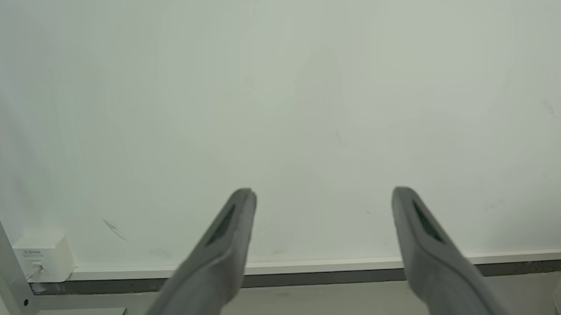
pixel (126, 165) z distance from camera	68 cm
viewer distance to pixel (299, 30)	59 cm
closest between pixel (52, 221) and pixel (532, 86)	pixel (532, 86)
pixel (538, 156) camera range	67 cm
